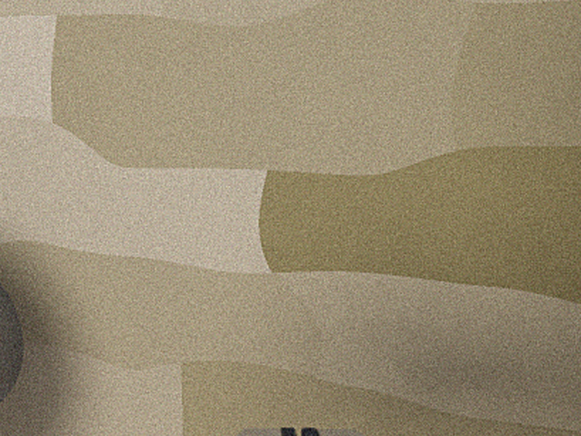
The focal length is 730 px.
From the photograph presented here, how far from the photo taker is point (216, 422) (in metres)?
0.214

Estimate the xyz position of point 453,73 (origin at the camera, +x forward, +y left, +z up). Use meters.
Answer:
(0.187, -0.040, 0.035)

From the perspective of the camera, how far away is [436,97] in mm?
189

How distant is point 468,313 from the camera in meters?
0.195

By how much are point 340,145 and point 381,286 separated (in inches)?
1.53

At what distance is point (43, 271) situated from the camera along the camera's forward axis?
219 mm

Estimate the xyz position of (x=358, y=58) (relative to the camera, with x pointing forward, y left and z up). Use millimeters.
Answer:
(191, -17, 40)

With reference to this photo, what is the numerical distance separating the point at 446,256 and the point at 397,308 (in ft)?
0.063

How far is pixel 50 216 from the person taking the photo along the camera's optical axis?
0.215 meters

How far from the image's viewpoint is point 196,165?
0.204 metres

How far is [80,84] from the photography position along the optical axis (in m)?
0.207

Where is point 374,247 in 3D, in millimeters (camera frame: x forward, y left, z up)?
(197, -22, -8)

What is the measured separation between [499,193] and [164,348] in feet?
0.338

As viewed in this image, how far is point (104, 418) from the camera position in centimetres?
22.2

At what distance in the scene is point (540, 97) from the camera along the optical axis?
0.184 metres
